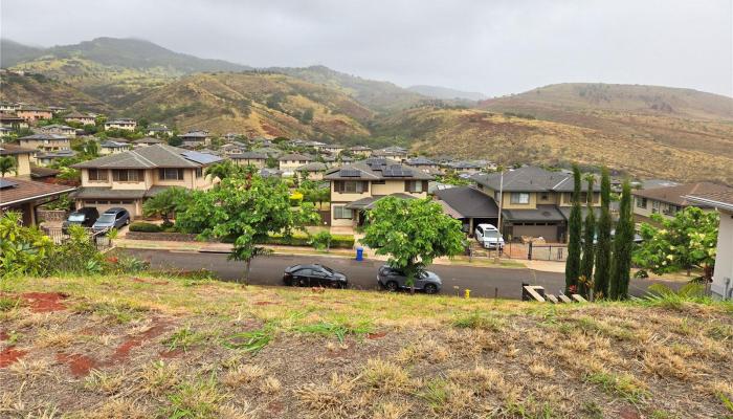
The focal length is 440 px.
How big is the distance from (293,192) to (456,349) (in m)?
42.8

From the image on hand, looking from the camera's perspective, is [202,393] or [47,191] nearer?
[202,393]

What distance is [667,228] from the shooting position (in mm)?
18375

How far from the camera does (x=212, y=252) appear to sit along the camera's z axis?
3030 cm

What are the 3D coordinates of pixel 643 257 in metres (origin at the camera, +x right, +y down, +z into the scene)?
(11.60, 2.00, 18.48)

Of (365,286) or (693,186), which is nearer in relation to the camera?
(365,286)

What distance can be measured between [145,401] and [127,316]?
2.98 m

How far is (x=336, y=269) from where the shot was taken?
2689cm

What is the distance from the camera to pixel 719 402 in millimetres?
5148

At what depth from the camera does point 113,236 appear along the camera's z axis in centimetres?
1672

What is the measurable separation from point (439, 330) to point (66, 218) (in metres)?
36.5

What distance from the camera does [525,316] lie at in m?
8.12

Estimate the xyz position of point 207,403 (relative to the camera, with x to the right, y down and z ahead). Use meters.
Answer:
(-1.71, 2.10, 4.77)

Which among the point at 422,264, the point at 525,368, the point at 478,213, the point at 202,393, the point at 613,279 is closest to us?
the point at 202,393

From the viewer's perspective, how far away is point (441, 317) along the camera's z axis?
27.2ft

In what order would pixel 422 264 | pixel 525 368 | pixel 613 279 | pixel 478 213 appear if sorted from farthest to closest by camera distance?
pixel 478 213, pixel 422 264, pixel 613 279, pixel 525 368

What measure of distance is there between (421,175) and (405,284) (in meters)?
19.5

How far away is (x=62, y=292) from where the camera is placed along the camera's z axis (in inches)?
354

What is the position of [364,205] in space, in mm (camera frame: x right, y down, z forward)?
(-129, -302, 36344)

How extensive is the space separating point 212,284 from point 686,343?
1321 cm

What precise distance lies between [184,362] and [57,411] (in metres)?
1.45

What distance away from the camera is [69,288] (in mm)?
10062

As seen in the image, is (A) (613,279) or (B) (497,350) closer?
(B) (497,350)
